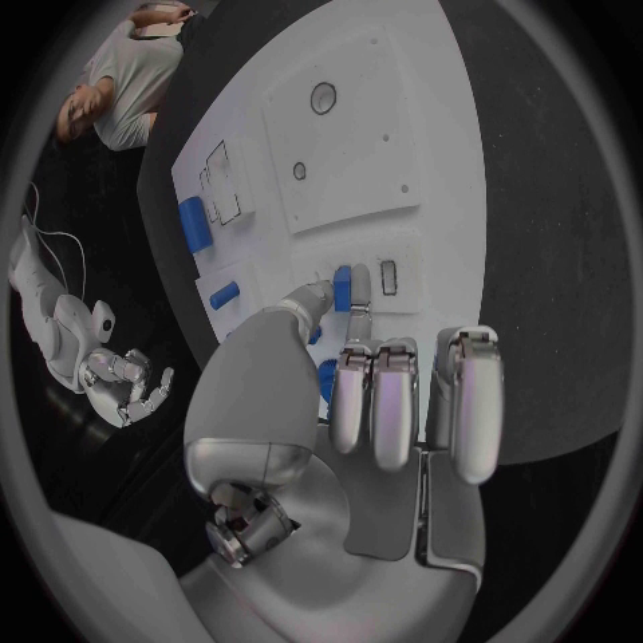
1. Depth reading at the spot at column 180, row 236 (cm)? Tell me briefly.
Depth: 26.8 cm.
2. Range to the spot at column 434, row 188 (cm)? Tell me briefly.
About 9.9 cm.
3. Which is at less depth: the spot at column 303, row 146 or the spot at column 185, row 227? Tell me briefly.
Closer: the spot at column 303, row 146
